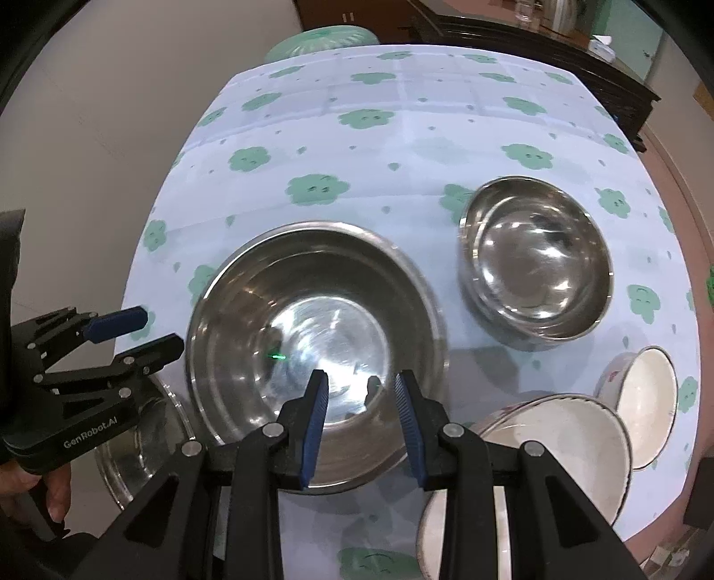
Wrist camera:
the spot at pixel (347, 236) distance from the white enamel basin at (558, 442):
237 millimeters.
distance from camera to the smaller steel bowls at (539, 267):
177 millimeters.
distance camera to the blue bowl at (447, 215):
Not in view.
depth of the spot at pixel (363, 289):
205 millimeters.
